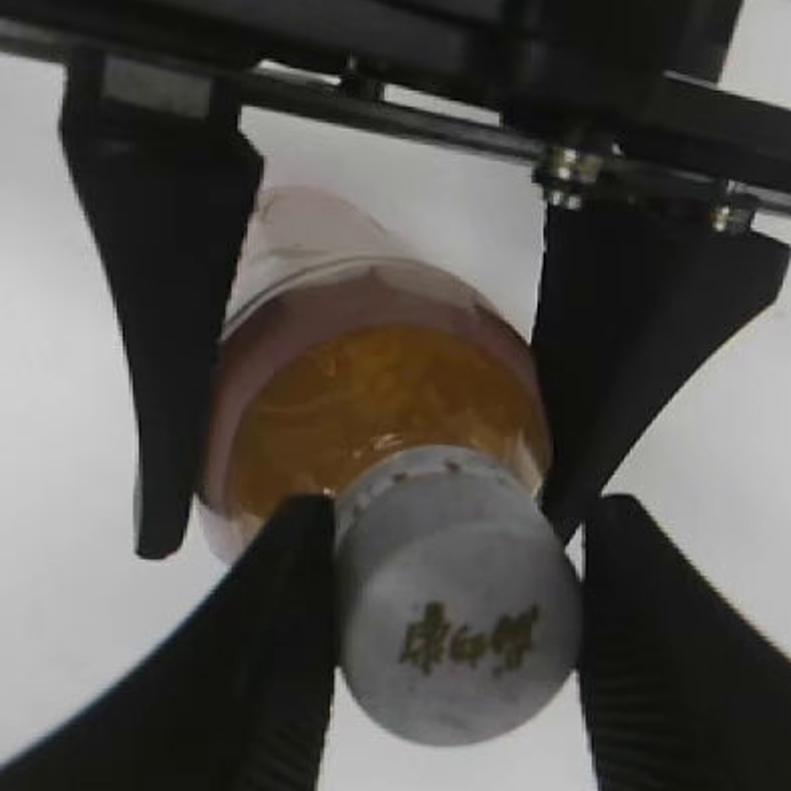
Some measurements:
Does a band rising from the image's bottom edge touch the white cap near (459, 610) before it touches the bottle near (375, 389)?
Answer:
yes
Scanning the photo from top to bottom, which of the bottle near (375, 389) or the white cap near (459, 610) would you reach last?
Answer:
the white cap
